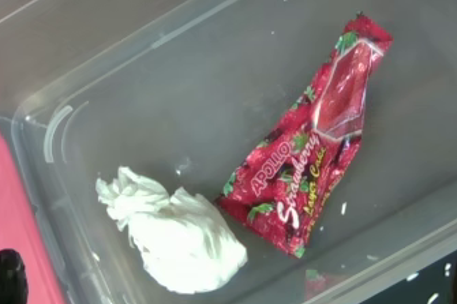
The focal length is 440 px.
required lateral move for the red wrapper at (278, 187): right
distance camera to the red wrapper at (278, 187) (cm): 24
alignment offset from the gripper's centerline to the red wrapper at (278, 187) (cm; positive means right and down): 2, 7
